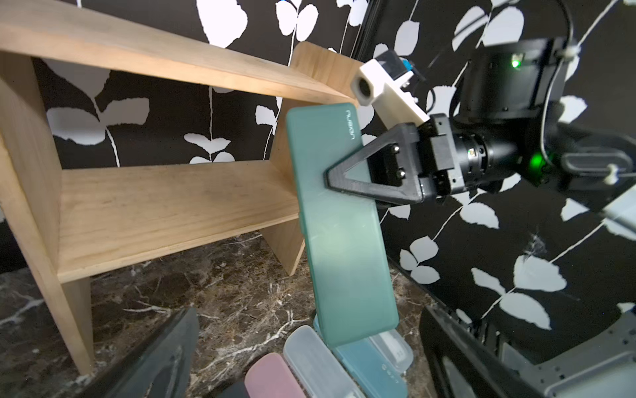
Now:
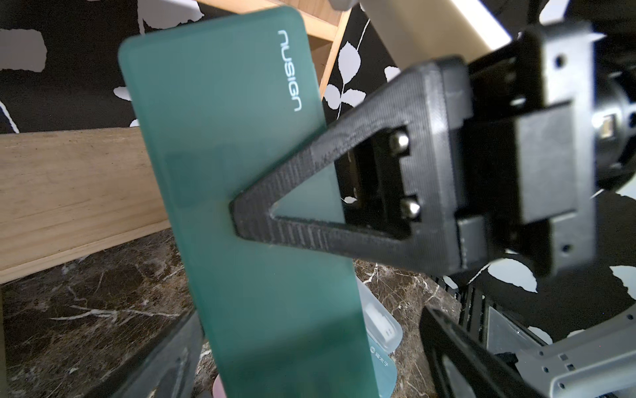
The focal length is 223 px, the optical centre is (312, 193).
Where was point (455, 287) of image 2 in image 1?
[469, 321]
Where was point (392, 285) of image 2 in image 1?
[404, 312]
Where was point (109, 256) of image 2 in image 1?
[165, 265]
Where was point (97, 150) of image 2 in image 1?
[177, 180]
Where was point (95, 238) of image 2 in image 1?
[182, 240]
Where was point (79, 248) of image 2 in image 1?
[173, 246]
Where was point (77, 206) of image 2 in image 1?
[169, 218]
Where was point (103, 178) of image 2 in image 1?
[182, 200]
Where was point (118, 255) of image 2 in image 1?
[171, 265]
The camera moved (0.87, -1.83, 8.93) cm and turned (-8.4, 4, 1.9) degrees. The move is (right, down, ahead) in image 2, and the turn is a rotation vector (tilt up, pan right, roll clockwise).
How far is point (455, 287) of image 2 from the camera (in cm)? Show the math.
Match in image 1: (469, 321)
Lens distortion: small, but non-square pixels can throw off triangulation
Depth ≈ 68.0 cm
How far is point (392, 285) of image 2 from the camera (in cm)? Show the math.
Match in image 1: (404, 312)
Lens distortion: small, but non-square pixels can throw off triangulation
Depth ≈ 57.5 cm
